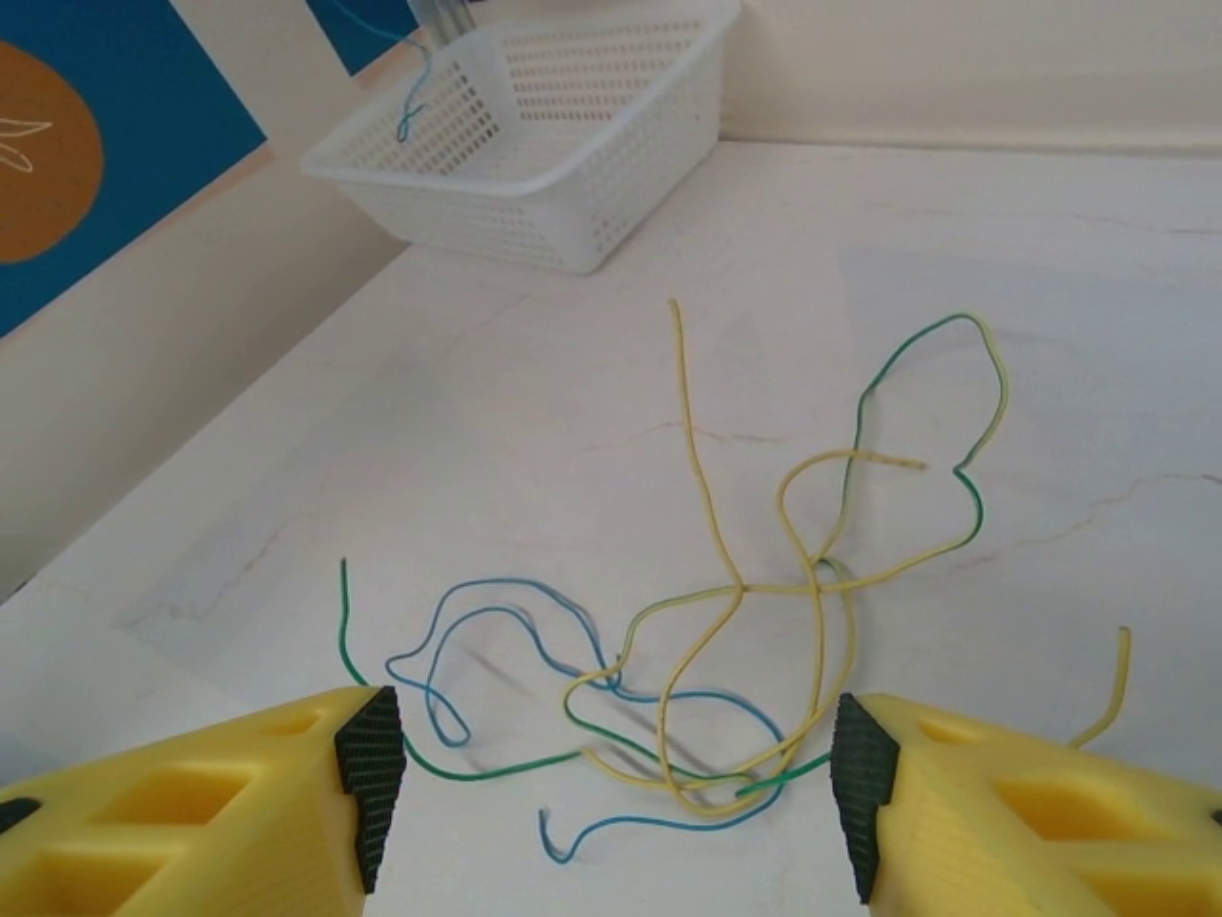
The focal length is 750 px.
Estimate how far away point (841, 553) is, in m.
0.350
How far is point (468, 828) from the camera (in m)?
0.326
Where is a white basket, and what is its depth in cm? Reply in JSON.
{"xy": [558, 128], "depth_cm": 72.1}
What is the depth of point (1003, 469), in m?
0.349
